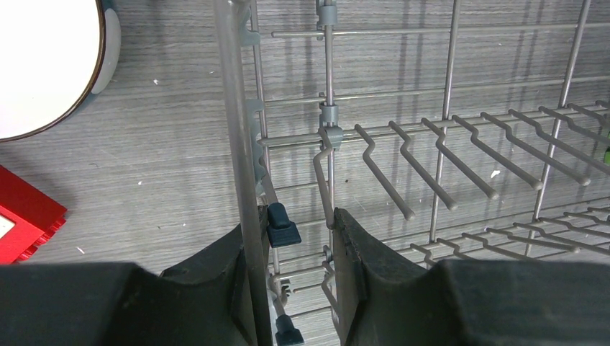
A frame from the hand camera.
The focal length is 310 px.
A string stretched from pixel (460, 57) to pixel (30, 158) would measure 0.320m.
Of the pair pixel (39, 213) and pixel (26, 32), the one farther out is pixel (39, 213).
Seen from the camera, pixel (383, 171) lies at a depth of 0.270m.
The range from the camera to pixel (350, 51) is 0.227m.
